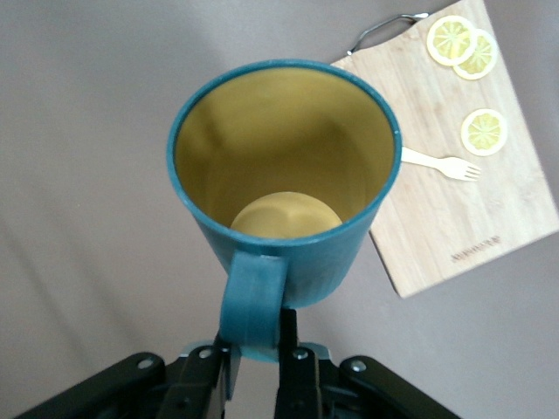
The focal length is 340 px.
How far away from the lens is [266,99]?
14.6cm

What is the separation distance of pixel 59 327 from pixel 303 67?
542mm

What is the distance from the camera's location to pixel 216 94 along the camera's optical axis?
13.3cm

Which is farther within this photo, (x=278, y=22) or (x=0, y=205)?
(x=0, y=205)

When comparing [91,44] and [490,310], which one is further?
[490,310]

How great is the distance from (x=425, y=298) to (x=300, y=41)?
0.39 meters

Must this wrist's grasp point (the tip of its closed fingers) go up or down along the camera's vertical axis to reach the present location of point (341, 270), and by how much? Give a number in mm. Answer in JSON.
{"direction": "up", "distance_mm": 38}

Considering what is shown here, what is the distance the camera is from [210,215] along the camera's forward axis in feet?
0.53

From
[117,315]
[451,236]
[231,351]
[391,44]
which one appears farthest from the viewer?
[117,315]

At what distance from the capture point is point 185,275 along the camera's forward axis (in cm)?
48.2

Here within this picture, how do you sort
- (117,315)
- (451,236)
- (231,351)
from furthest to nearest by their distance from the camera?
(117,315) → (451,236) → (231,351)

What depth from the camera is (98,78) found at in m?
0.44

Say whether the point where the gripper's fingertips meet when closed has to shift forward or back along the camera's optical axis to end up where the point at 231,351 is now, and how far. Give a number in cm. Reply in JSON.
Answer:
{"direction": "back", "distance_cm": 3.5}

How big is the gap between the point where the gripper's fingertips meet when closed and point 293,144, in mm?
98

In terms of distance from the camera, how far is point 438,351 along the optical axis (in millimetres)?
496

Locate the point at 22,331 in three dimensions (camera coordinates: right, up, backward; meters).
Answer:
(-0.383, -0.174, -0.495)

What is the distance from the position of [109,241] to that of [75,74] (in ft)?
0.74

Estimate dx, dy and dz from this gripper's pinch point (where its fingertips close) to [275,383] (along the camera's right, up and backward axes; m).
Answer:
(0.000, -0.194, -0.343)

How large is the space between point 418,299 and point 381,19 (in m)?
0.38

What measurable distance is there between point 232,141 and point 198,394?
10.5 centimetres

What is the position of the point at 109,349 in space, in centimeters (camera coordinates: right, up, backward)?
(-25.7, -20.3, -50.0)

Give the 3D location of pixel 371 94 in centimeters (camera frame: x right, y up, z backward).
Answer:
(3.4, 4.6, -13.0)

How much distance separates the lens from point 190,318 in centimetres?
49.2

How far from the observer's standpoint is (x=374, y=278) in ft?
1.57

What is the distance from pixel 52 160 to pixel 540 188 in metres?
0.66

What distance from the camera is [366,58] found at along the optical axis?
0.42 metres

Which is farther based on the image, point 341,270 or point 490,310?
point 490,310
